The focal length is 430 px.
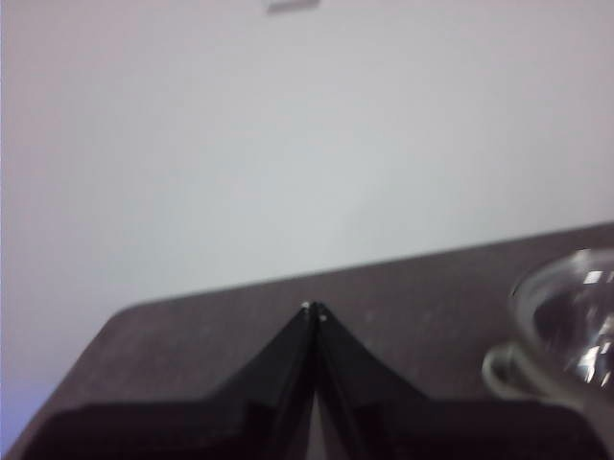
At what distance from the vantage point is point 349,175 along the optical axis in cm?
77.3

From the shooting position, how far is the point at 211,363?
59.4 cm

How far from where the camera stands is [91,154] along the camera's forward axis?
72.5 cm

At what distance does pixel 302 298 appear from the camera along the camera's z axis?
2.416 feet

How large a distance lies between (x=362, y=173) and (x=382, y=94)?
13.8 cm

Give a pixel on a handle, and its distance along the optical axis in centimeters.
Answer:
(510, 371), 32.5 centimeters

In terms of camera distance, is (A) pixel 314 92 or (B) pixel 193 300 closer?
(A) pixel 314 92

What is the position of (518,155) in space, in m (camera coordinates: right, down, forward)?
(0.369, -0.135, 0.791)

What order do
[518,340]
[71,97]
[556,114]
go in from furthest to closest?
[556,114], [71,97], [518,340]

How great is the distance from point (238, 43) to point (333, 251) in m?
0.391

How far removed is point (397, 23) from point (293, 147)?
25.9 centimetres

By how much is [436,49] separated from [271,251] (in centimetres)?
44.7

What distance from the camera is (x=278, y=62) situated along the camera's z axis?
0.706 metres

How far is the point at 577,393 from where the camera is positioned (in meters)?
0.265

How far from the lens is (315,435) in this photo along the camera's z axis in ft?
1.446

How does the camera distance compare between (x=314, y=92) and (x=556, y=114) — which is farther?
(x=556, y=114)

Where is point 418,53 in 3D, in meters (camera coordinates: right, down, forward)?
(0.172, -0.292, 0.719)

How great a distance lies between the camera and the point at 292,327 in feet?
0.368
